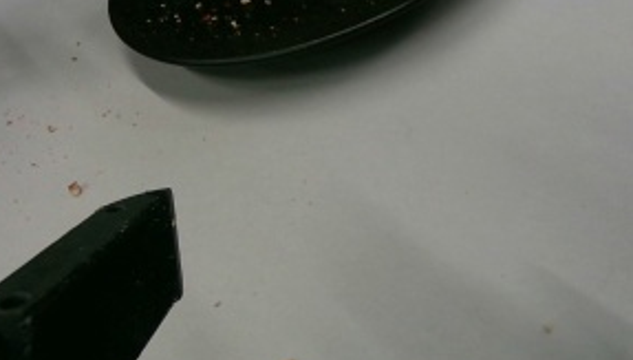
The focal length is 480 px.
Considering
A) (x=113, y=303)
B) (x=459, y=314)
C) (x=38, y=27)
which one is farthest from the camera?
(x=38, y=27)

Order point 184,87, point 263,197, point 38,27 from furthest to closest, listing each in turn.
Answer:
point 38,27 > point 184,87 > point 263,197

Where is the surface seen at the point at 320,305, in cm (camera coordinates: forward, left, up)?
(14.1, -0.2, -3.6)

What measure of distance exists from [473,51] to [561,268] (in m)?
0.094

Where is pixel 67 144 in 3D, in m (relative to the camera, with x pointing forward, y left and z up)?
(0.229, 0.112, 0.016)

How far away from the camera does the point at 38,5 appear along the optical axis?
33.1 centimetres

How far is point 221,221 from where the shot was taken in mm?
172

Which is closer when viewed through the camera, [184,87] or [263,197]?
[263,197]

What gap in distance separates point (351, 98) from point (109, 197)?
10.3 centimetres

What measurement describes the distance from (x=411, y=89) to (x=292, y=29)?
56mm

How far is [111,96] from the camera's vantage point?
24.1 centimetres

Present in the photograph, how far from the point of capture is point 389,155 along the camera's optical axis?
0.165m

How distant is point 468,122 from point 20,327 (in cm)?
14.0

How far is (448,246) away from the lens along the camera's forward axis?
0.138 meters

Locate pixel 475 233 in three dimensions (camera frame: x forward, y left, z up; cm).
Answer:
(13.8, -4.7, -1.6)

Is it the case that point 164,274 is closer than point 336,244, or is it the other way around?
point 164,274

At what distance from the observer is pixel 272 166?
0.180m

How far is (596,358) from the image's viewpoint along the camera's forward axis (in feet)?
0.358

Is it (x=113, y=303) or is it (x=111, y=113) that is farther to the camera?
(x=111, y=113)

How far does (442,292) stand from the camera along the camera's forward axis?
13.1cm

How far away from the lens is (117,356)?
76mm

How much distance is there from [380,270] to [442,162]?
1.66 inches

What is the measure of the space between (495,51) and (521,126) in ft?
0.131
